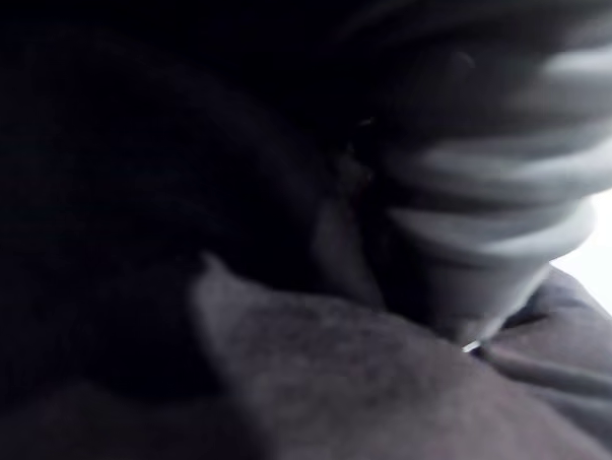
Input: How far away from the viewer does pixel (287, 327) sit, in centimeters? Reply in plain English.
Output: From the viewpoint of this photo, pixel (287, 327) is 7.3 centimeters away.
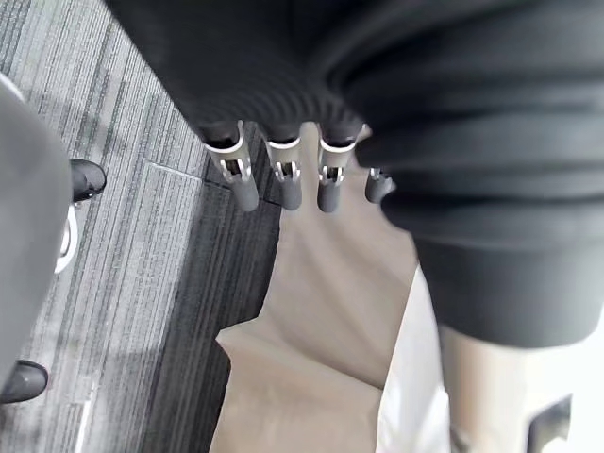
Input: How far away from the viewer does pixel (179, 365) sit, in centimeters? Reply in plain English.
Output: From the viewpoint of this photo, pixel (179, 365) is 58.5 centimeters away.
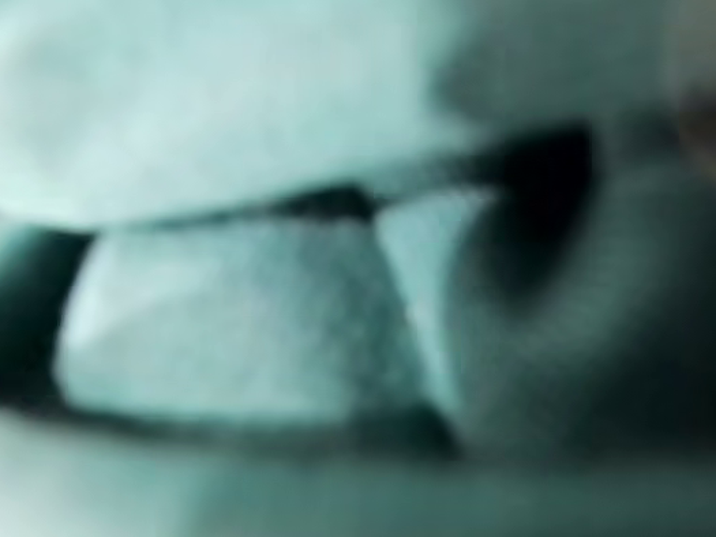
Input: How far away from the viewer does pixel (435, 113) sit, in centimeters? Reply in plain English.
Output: From the viewpoint of this photo, pixel (435, 113) is 4.4 centimeters away.
